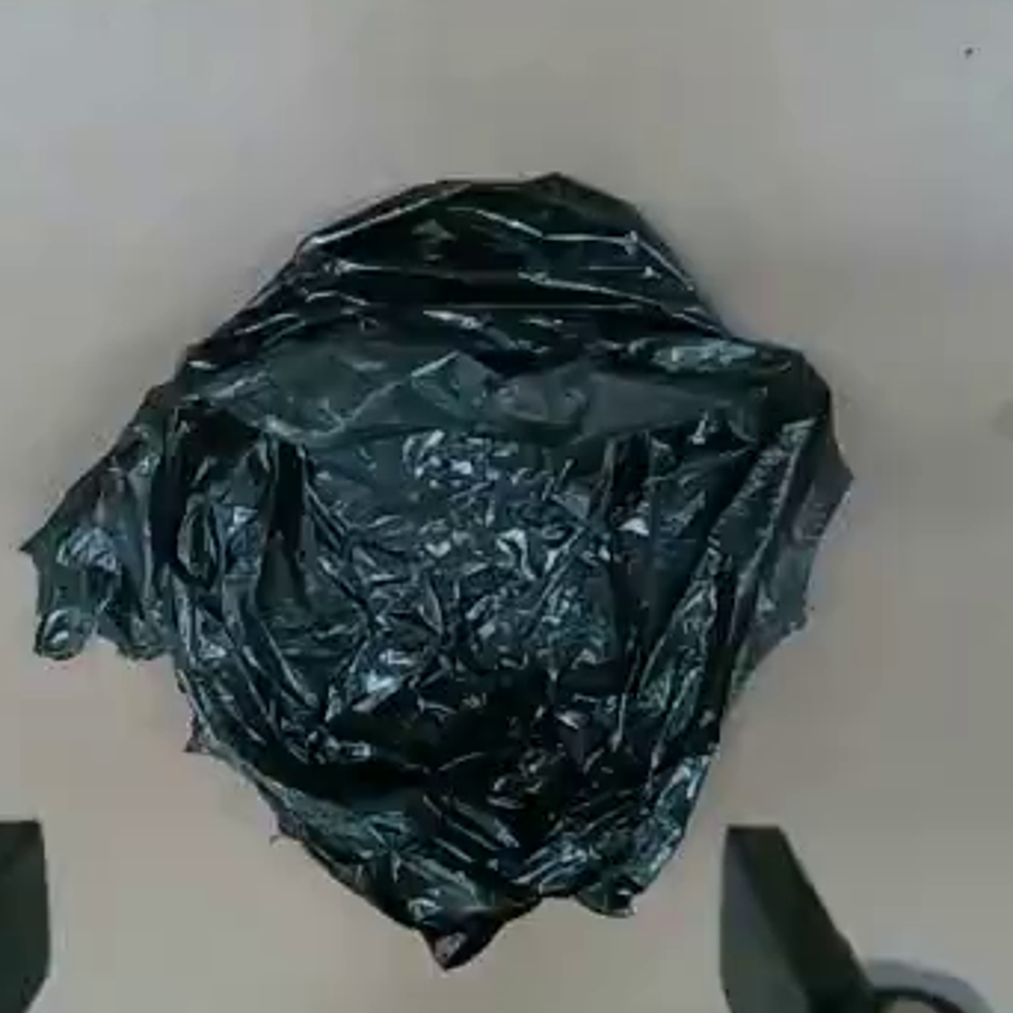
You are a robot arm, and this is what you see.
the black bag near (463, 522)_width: 13 in
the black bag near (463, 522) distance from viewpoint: 24 in
